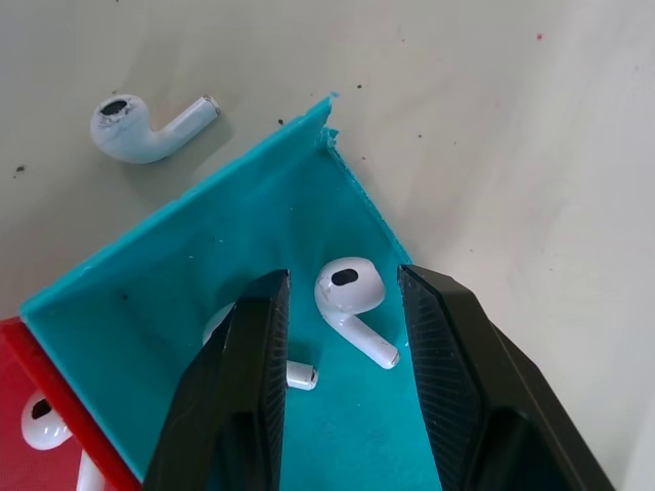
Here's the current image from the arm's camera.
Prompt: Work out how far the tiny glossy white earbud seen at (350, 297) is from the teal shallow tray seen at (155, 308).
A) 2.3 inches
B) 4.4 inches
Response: A

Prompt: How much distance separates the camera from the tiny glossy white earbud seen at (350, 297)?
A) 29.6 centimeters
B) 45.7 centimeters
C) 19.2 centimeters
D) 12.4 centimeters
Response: D

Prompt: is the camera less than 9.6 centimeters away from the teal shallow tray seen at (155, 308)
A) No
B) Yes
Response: A

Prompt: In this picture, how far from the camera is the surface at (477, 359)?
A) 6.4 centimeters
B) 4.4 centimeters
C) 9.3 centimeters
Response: A

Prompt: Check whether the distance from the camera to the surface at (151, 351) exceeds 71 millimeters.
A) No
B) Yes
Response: B

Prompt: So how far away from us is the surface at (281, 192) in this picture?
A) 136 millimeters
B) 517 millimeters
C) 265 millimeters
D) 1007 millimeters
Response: A

